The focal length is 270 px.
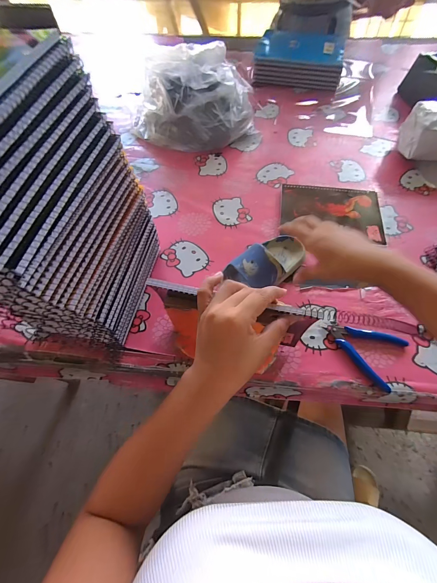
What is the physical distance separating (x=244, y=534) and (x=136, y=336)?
30.5 centimetres

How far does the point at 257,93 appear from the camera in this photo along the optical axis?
820mm

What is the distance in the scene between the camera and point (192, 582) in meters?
0.170

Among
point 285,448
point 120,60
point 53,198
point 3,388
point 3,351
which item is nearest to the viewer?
point 53,198

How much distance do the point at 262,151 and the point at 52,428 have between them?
138.7 cm

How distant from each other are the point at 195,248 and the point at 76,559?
0.435 metres

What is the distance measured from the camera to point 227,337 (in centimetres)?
24.1

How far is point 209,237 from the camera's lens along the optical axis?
1.750 feet

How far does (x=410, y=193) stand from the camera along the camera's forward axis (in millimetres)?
576

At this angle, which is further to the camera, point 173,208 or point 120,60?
point 120,60

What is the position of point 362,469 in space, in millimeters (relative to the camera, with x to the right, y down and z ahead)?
(535, 662, 997)

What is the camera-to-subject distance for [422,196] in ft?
1.879

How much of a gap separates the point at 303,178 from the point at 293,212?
0.412 ft

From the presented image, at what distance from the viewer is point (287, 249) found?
0.499 meters

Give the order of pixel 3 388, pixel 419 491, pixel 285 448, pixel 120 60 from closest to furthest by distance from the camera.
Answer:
pixel 285 448 → pixel 419 491 → pixel 3 388 → pixel 120 60

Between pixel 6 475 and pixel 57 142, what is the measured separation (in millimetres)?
1501

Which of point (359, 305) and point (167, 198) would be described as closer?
point (359, 305)

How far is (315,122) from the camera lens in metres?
0.734

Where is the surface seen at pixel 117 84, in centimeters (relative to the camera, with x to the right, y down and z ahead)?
(-62.7, -128.6, 166.1)

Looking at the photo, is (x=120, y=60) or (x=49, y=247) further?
(x=120, y=60)

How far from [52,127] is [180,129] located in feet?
1.611

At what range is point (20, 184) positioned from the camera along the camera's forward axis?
20.1cm

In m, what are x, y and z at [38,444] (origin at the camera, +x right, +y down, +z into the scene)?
(-0.792, 0.672, 1.177)
